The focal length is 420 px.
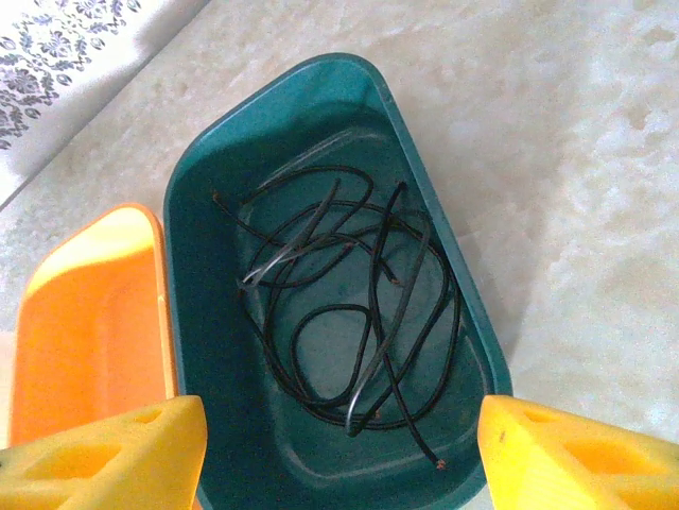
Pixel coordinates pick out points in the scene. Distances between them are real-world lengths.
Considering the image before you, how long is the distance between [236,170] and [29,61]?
0.324m

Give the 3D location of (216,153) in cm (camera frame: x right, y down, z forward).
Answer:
(-8.4, -7.3, 28.6)

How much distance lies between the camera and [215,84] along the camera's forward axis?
1.301 feet

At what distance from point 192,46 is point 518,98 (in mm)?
345

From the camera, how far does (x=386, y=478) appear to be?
21.9 cm

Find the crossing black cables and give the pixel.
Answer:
(371, 320)

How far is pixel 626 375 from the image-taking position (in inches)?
7.39

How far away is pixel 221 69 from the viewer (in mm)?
399

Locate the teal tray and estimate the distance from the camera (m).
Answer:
(203, 267), 0.274 m

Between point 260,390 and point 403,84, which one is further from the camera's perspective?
point 403,84

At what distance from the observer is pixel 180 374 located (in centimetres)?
22.8

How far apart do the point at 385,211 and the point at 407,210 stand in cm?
1.4

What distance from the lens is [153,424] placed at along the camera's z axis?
7.5cm

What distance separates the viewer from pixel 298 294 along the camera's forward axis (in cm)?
28.3

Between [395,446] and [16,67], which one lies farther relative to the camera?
[16,67]

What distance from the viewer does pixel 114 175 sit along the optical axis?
1.440 ft

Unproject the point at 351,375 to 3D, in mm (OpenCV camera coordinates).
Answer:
(7, 69, 249)

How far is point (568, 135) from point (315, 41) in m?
0.219

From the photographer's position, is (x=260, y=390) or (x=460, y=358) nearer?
(x=460, y=358)
